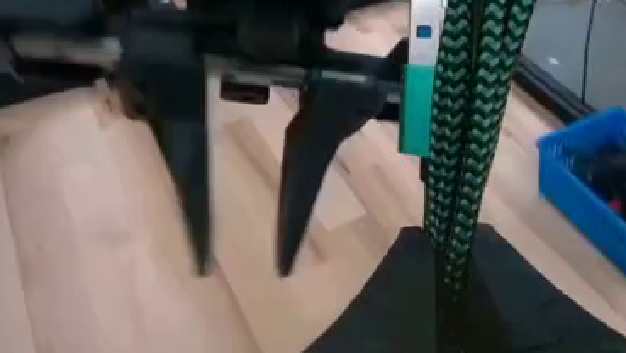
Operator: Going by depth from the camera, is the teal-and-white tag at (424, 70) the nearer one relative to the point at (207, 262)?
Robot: Yes
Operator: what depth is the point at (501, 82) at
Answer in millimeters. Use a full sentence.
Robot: The point at (501, 82) appears at a camera distance of 91 millimeters.
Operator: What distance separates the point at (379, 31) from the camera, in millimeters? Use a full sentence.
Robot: In camera coordinates, the point at (379, 31) has a depth of 702 millimeters.
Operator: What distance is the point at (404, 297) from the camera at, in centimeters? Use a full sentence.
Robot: The depth of the point at (404, 297) is 7.3 centimeters.
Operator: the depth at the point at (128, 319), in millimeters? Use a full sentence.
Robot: The depth of the point at (128, 319) is 438 millimeters.
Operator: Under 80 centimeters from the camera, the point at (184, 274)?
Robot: Yes
